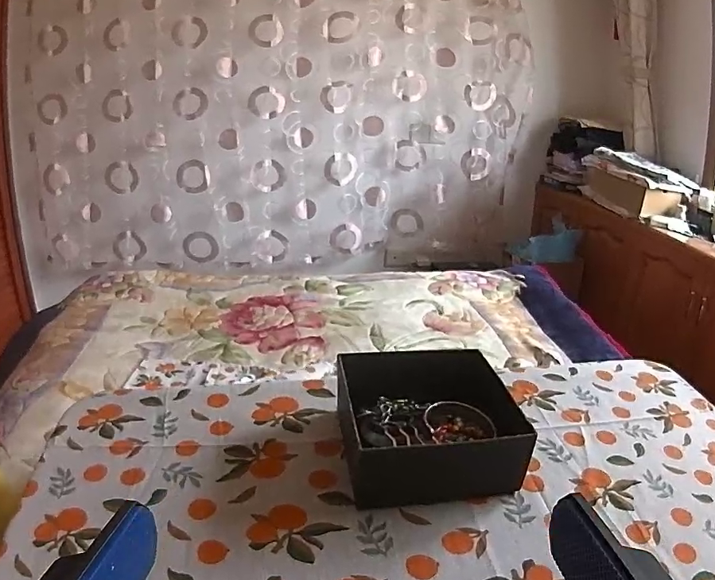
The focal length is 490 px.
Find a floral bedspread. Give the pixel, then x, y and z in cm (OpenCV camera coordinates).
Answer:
[277,317], at (-20.3, 6.8, 122.9)

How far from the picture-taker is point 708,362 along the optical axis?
50.00 inches

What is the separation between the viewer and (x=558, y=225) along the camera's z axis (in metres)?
2.081

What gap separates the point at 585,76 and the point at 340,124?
4.174ft

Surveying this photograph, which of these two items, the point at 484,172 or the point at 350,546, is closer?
the point at 350,546

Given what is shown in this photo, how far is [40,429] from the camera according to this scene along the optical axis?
0.657 metres

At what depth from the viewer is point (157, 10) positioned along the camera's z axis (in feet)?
5.615

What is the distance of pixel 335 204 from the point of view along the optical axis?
2.177 m

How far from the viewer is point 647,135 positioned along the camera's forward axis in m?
1.883

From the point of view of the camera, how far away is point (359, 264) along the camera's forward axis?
7.537ft

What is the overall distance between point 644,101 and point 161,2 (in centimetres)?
212.4

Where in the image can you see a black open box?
(436,432)

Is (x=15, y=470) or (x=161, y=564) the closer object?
(x=161, y=564)

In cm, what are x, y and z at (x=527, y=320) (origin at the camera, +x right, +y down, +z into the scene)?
(46.9, 7.5, 129.3)

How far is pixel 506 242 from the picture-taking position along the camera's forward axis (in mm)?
2325

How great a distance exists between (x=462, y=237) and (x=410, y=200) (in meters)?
0.308

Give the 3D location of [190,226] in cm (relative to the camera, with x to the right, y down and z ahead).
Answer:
(-73.4, -29.5, 207.7)

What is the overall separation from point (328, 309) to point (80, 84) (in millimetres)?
1544

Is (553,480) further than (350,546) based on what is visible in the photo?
Yes
